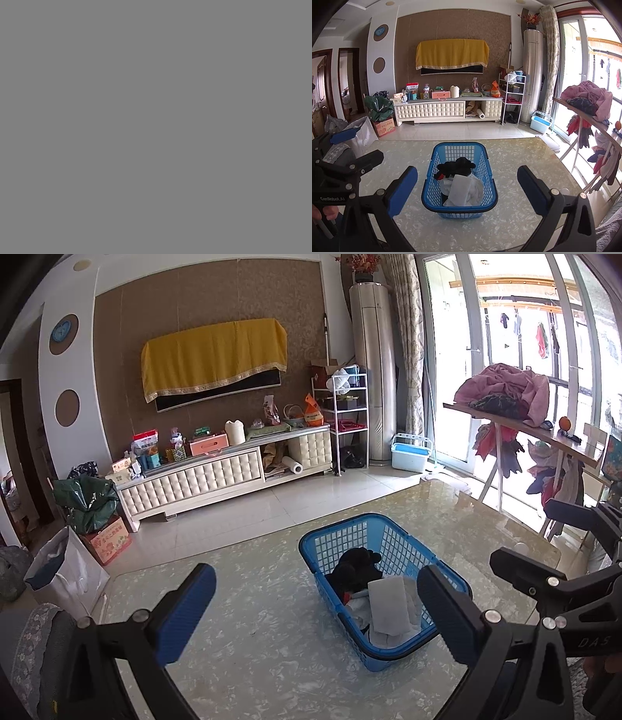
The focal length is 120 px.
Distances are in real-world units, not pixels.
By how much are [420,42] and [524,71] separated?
171.6 cm

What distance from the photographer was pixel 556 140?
139.8 centimetres

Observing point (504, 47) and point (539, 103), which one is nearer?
point (504, 47)

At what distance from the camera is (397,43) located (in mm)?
1280

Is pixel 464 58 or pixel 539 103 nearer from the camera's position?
pixel 464 58

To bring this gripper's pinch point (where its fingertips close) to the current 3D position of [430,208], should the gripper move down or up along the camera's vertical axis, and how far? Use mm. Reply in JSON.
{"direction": "down", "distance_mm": 107}

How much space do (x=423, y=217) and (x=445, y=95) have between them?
4.891 feet

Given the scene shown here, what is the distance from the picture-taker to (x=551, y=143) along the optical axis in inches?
27.48

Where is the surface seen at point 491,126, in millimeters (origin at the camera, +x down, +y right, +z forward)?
(-91, 348, 1763)

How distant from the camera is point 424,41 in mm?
1316

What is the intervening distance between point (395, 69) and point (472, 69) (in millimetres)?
1303

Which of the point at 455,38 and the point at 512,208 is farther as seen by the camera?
the point at 455,38

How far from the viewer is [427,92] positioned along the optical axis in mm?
1497

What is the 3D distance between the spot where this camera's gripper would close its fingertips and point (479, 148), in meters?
0.244

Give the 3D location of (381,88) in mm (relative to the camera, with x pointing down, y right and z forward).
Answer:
(-779, -1535, 1565)

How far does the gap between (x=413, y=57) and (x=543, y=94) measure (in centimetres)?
221.9

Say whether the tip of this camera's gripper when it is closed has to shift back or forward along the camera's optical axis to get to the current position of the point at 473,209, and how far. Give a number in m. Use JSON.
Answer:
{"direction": "forward", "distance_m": 0.059}

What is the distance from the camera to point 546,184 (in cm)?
37.3

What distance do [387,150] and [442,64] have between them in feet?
4.948

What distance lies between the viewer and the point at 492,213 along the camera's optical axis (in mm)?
289

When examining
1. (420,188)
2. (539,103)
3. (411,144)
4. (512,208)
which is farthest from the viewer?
(539,103)

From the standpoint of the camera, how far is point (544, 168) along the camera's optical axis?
1.478 ft

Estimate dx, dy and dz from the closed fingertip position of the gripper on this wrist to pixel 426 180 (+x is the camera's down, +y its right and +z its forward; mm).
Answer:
(71, -94, 110)

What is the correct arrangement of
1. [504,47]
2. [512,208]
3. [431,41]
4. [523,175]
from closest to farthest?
1. [523,175]
2. [512,208]
3. [431,41]
4. [504,47]

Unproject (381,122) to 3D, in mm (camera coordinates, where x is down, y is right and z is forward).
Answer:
(-127, -1201, 1311)

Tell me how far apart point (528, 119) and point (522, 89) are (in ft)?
1.708

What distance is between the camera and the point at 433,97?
1.525 meters
